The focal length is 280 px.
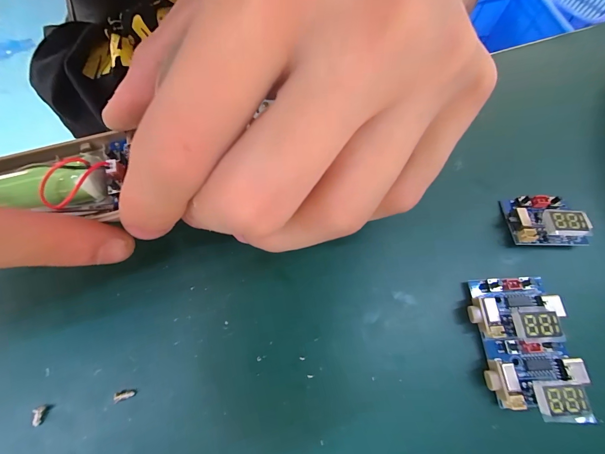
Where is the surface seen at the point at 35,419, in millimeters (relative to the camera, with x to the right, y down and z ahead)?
(-92, 67, 99)

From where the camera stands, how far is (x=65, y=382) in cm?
10.4

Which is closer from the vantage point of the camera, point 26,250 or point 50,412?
point 26,250

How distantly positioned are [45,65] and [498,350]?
0.40 m

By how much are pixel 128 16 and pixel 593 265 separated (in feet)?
1.27

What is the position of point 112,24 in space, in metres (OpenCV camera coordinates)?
(-0.181, -0.193, 0.271)

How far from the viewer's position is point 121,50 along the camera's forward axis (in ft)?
0.84

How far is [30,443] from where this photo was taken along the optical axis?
9.7 cm

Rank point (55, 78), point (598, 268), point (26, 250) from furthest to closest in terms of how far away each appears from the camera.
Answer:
point (55, 78) → point (598, 268) → point (26, 250)

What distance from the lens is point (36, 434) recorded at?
98 mm

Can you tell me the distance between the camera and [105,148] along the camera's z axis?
4.13 inches

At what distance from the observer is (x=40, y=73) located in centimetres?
27.0

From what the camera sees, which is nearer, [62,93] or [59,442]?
[59,442]

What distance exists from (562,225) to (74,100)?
36.5 centimetres

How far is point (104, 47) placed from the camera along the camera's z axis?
0.909 feet

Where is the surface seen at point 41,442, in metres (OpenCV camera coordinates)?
(-0.089, 0.074, 0.098)

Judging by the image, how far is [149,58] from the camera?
0.09 meters

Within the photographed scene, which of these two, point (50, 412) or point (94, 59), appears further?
point (94, 59)

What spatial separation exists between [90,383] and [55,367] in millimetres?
15

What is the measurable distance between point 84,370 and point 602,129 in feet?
0.86

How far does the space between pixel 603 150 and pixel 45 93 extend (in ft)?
1.40

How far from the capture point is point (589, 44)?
0.21 metres

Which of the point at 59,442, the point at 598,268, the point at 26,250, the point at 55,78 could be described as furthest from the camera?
the point at 55,78
